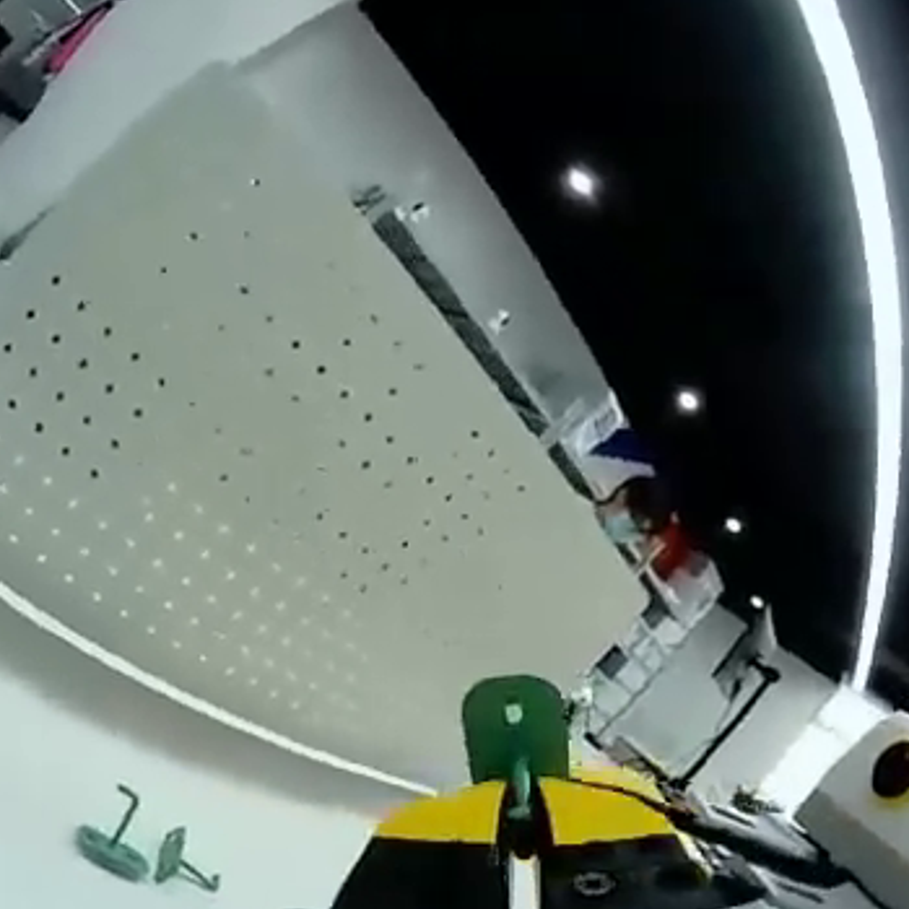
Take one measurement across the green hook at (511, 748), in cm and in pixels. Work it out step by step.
Actual span: about 2.4 cm
Endpoints: (468, 753), (567, 742)
Span in the image = sqrt((567 - 468)^2 + (753 - 742)^2) = 100 px
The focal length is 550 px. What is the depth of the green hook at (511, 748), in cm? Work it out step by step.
Distance from the camera = focal length * actual span / span in the image = 550 * 2.4 / 100 = 13.2 cm
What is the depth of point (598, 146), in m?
2.294
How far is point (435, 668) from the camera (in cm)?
53.0
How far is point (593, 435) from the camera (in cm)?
328.3
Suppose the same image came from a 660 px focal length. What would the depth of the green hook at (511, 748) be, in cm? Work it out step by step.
Distance from the camera = focal length * actual span / span in the image = 660 * 2.4 / 100 = 15.8 cm
